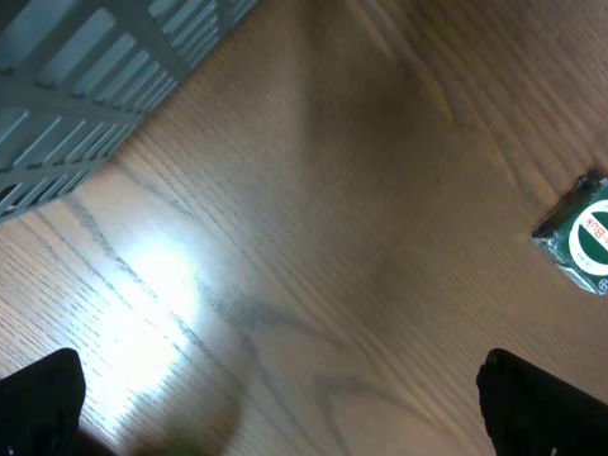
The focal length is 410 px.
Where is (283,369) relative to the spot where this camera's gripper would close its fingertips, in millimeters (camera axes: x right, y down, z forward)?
(-10, 80, 236)

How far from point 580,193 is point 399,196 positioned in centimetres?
13.5

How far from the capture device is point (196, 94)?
11.57 inches

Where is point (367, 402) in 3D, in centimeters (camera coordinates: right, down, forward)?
(5.2, 14.4, 34.2)

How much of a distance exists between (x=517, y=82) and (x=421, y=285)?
0.554 ft

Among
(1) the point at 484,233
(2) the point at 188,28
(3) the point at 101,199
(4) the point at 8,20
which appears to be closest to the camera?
(4) the point at 8,20

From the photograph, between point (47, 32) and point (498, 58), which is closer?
point (47, 32)

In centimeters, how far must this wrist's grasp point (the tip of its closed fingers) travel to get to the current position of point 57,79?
10.6

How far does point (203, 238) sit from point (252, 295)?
59 mm

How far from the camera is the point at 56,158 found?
0.18 metres

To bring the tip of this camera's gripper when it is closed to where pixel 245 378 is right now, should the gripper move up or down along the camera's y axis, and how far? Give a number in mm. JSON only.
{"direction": "down", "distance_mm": 87}

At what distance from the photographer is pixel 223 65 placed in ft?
0.96

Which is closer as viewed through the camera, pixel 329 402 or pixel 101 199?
pixel 101 199

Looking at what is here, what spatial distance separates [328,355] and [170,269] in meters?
0.14

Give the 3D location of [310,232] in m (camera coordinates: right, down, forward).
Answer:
(0.005, 0.003, 0.317)

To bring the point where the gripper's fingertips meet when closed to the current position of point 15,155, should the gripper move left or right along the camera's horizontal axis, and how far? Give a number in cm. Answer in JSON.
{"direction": "left", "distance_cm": 9.6}

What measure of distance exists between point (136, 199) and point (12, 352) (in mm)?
159

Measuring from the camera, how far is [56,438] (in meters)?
0.08

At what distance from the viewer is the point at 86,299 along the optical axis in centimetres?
30.7

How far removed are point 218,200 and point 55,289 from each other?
144 millimetres

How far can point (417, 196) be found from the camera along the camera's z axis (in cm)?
32.1

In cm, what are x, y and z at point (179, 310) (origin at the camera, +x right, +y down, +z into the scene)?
(-9.8, 6.5, 31.5)

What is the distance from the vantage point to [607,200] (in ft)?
1.02

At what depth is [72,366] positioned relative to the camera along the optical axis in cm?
8.9

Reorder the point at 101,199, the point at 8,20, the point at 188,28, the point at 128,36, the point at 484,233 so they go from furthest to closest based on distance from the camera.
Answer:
the point at 484,233 > the point at 101,199 > the point at 188,28 > the point at 128,36 > the point at 8,20

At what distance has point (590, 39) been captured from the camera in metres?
0.32

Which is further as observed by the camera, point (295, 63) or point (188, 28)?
point (295, 63)
